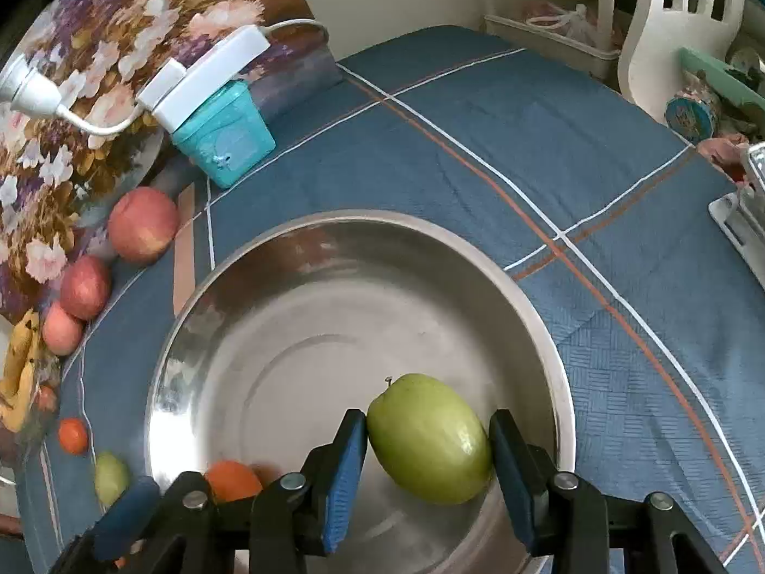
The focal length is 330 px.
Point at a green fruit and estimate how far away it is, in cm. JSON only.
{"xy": [429, 438], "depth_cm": 10.0}
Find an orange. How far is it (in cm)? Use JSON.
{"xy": [233, 479], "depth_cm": 13.3}
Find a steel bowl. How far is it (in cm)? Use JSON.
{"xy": [296, 262], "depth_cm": 17.9}
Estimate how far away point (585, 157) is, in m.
0.19
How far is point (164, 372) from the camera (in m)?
0.16
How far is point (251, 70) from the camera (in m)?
0.23
